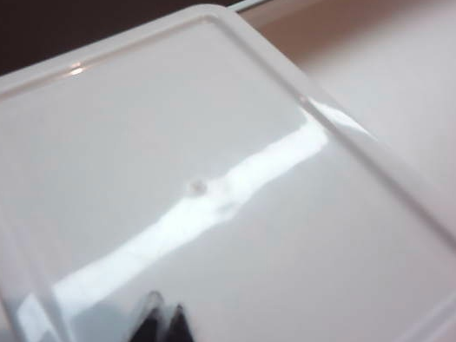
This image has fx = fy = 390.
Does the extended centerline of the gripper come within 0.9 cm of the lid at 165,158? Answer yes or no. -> No
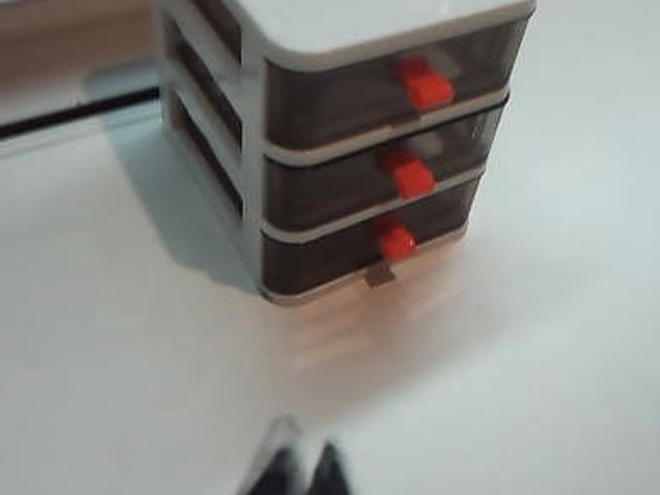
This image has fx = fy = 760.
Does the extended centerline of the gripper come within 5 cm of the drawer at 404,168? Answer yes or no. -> No
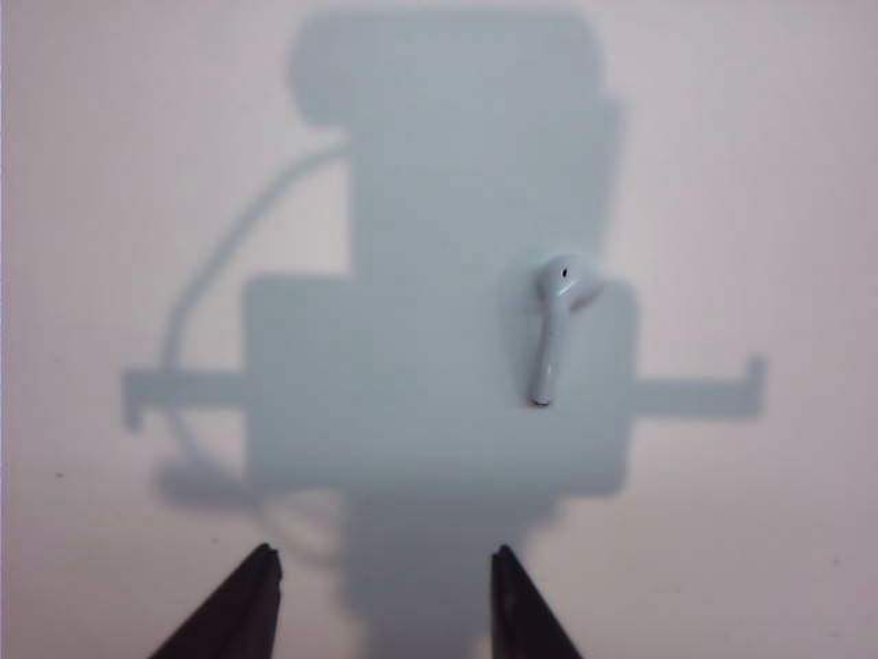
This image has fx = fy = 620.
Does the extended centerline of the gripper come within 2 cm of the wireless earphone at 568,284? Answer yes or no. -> No
